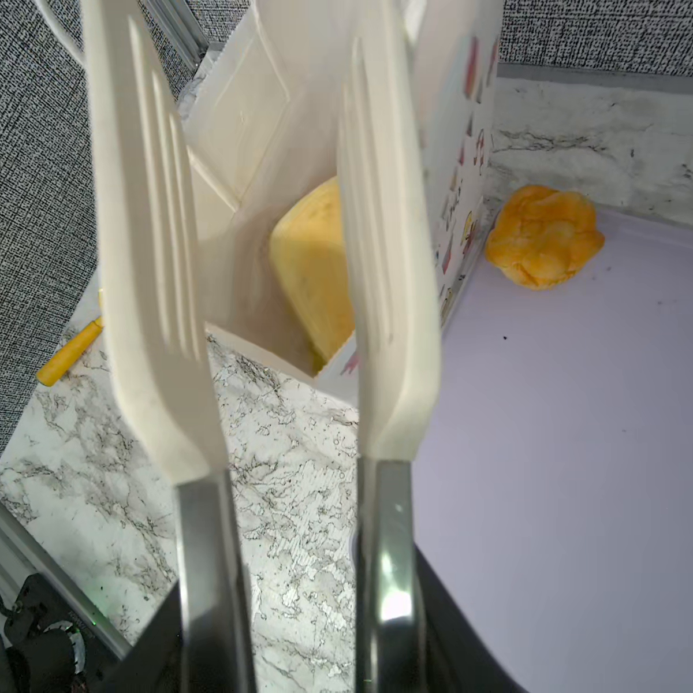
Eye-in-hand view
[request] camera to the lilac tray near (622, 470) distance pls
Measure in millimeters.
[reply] Its depth is about 306 mm.
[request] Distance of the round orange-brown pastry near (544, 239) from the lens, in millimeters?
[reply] Estimated at 328 mm.
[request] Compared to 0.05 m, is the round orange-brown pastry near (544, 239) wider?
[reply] Yes
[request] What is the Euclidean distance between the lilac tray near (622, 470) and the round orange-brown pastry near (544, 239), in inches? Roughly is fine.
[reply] That's roughly 7 in.
